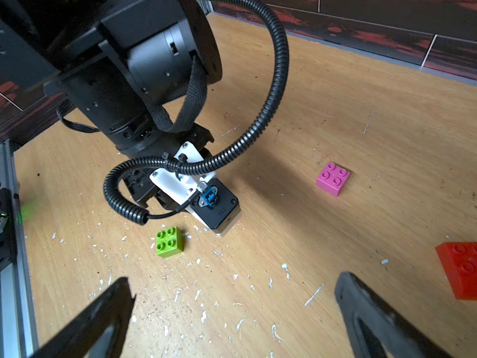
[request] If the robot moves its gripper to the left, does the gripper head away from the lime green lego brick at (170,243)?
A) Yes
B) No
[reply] B
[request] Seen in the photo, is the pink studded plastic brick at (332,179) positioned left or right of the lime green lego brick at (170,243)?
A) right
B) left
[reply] A
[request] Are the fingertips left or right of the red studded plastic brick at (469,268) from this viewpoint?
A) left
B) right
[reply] A
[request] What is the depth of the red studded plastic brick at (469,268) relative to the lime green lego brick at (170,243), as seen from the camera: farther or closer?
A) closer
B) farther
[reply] A
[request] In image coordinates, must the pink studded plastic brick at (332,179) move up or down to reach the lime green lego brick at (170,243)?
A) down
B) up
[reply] A
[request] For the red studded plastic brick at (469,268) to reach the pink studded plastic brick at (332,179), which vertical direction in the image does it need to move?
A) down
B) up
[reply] B
